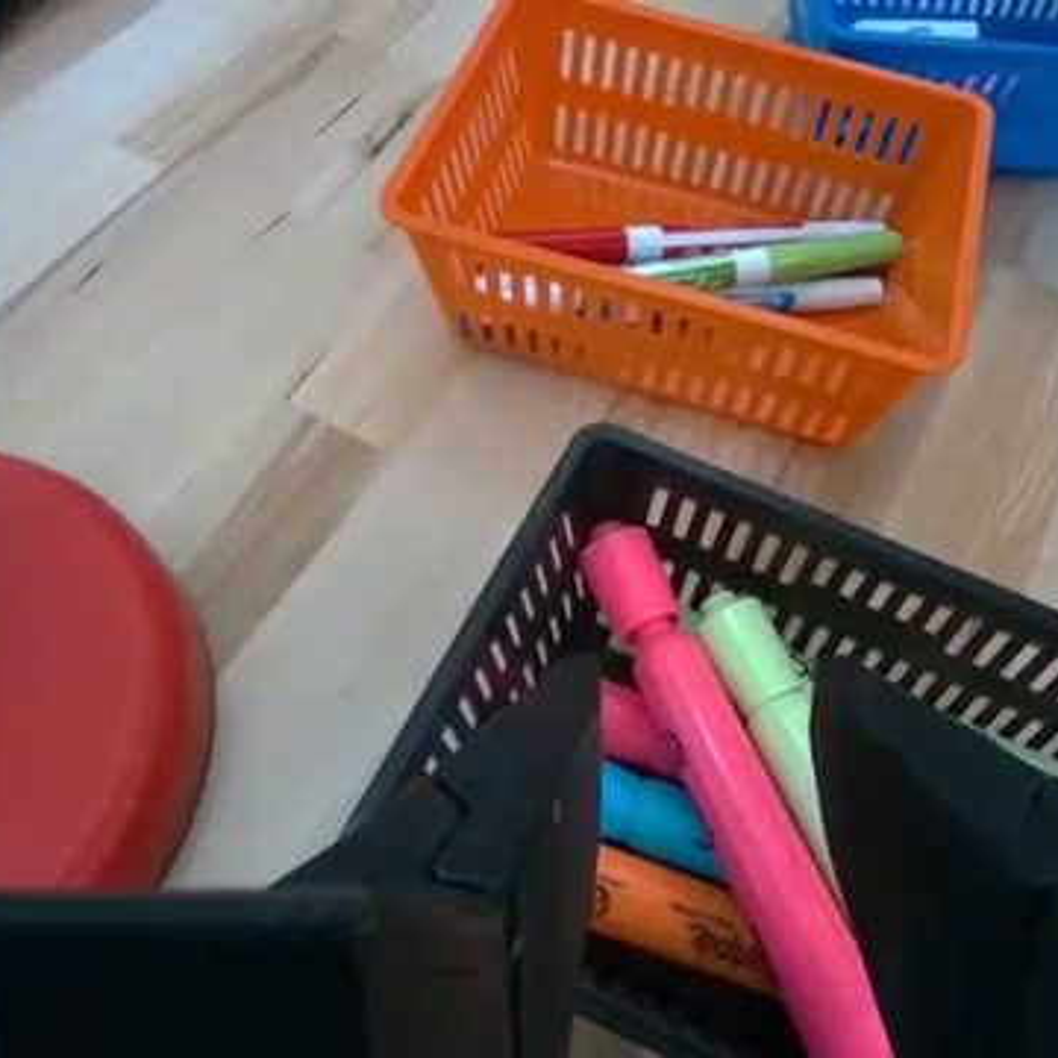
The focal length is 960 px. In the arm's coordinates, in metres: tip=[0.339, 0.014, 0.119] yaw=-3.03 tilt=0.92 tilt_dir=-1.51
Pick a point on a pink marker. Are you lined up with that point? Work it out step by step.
Pink marker: pixel (630, 733)
Where the gripper would land if lowered straight down: (641, 907)
Error right in the image ≈ -0.003 m
Error up in the image ≈ 0.038 m
Image right, in the arm's axes = (cos(yaw), sin(yaw)) = (cos(-3.03), sin(-3.03)) = (-0.994, -0.111)
Image up, in the arm's axes = (-sin(yaw), cos(yaw)) = (0.111, -0.994)
Move = error right · image right + error up · image up = -0.003 · (-0.994, -0.111) + 0.038 · (0.111, -0.994) = (0.007, -0.037) m
Goal = tip + move = (0.339, 0.014) + (0.007, -0.037) = (0.346, -0.023) m
Distance to move = √(0.007² + (-0.037)²) = 0.038 m
Lined up (within 0.02 m)? 0.038 ≥ 0.02, so no
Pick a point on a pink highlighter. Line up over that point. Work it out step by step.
Pink highlighter: pixel (780, 891)
Where the gripper would land if lowered straight down: (641, 907)
Error right in the image ≈ 0.026 m
Error up in the image ≈ 0.000 m
Image right, in the arm's axes = (cos(yaw), sin(yaw)) = (cos(-3.03), sin(-3.03)) = (-0.994, -0.111)
Image up, in the arm's axes = (-sin(yaw), cos(yaw)) = (0.111, -0.994)
Move = error right · image right + error up · image up = 0.026 · (-0.994, -0.111) + 0.000 · (0.111, -0.994) = (-0.026, -0.003) m
Goal = tip + move = (0.339, 0.014) + (-0.026, -0.003) = (0.313, 0.011) m
Distance to move = √((-0.026)² + (-0.003)²) = 0.026 m
Already lined up (within 0.02 m)? 0.026 ≥ 0.02, so no
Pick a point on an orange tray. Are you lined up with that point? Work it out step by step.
Orange tray: pixel (630, 116)
Where the gripper would land if lowered straight down: (641, 907)
Error right in the image ≈ -0.004 m
Error up in the image ≈ 0.246 m
Image right, in the arm's axes = (cos(yaw), sin(yaw)) = (cos(-3.03), sin(-3.03)) = (-0.994, -0.111)
Image up, in the arm's axes = (-sin(yaw), cos(yaw)) = (0.111, -0.994)
Move = error right · image right + error up · image up = -0.004 · (-0.994, -0.111) + 0.246 · (0.111, -0.994) = (0.031, -0.244) m
Goal = tip + move = (0.339, 0.014) + (0.031, -0.244) = (0.370, -0.230) m
Distance to move = √(0.031² + (-0.244)²) = 0.246 m
Lined up (within 0.02 m)? 0.246 ≥ 0.02, so no
